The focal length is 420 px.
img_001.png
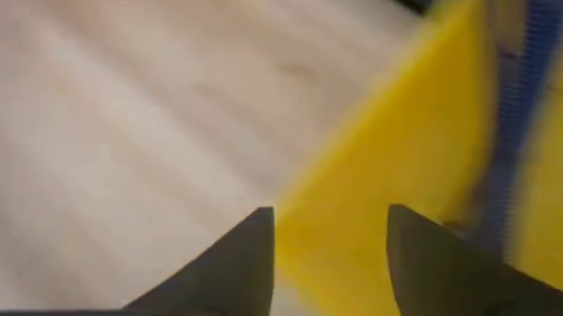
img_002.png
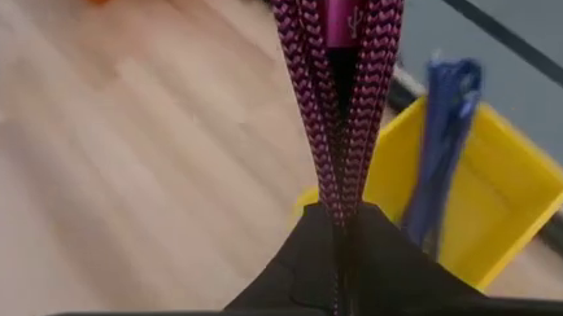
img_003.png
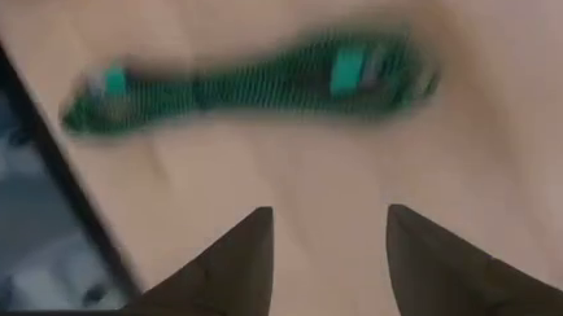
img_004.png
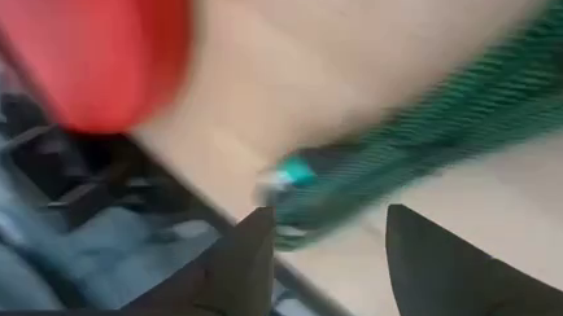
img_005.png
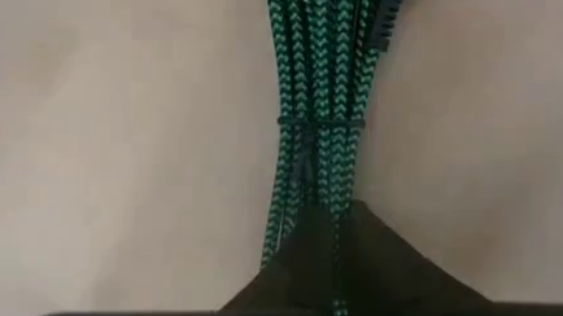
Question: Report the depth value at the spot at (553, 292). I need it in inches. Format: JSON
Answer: {"result_in": 3.5}

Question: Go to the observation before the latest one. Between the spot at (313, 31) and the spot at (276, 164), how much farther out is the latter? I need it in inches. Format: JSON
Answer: {"result_in": 1.5}

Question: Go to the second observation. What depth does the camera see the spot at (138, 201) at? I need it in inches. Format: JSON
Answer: {"result_in": 13.3}

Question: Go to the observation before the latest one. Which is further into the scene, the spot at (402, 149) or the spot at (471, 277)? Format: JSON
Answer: {"result": "spot at (402, 149)"}

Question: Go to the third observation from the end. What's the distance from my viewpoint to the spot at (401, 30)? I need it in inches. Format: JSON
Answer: {"result_in": 5.7}

